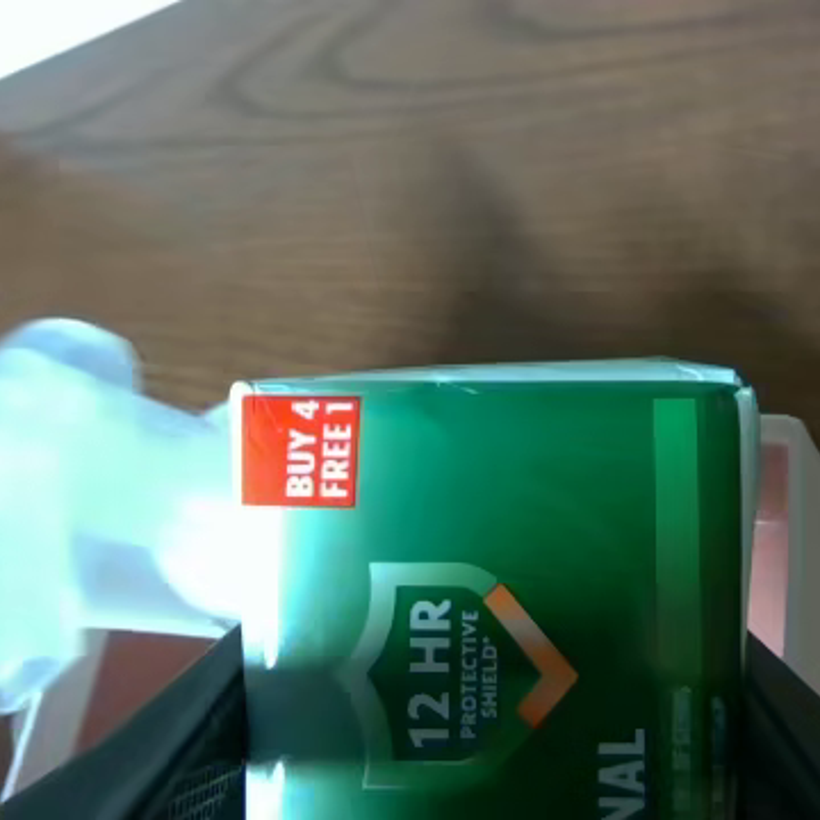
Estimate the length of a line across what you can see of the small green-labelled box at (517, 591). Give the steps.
Physical size ≈ 4.5 cm
Endpoints: (279, 591), (743, 591)
Size in pixels = 743 - 279 = 464 px
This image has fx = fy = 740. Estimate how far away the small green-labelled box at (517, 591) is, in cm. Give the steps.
Distance = focal length · physical size / size in pixels = 740 · 4.5 / 464 = 7.2 cm
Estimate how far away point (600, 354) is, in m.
0.248
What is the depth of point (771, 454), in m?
0.119
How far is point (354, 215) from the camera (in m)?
0.341
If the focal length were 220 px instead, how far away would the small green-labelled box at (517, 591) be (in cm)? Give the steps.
Distance = focal length · physical size / size in pixels = 220 · 4.5 / 464 = 2.1 cm
